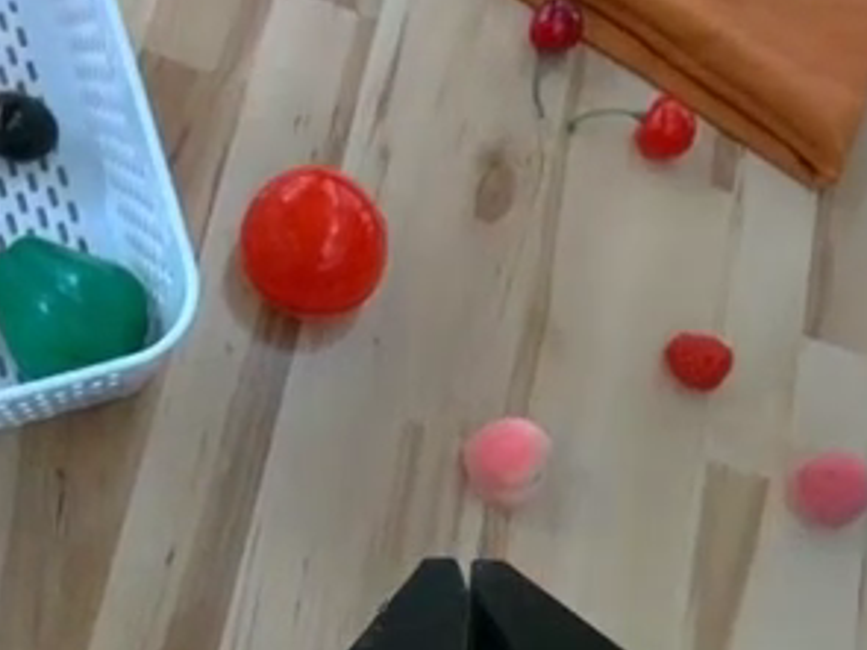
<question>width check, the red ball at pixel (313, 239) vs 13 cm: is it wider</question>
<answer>No</answer>
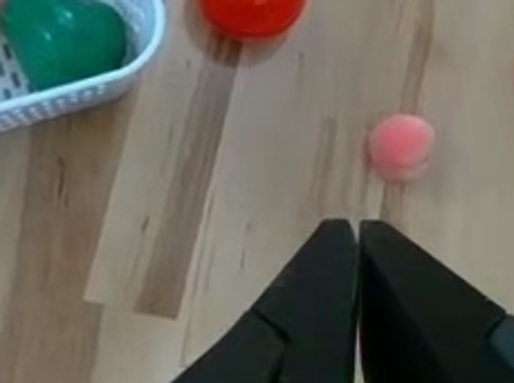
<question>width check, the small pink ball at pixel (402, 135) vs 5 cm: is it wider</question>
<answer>No</answer>
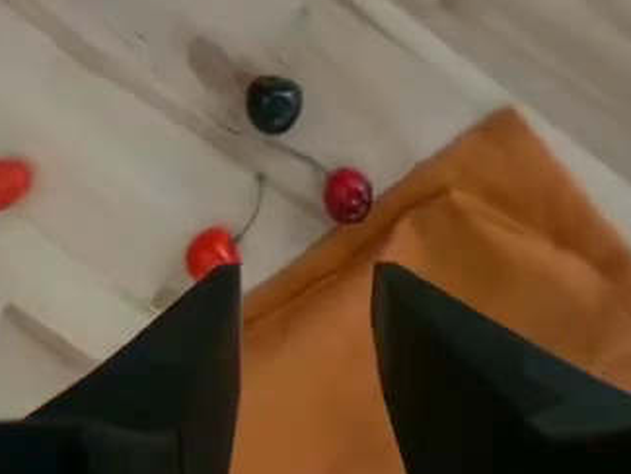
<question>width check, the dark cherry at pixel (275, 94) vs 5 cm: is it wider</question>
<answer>No</answer>
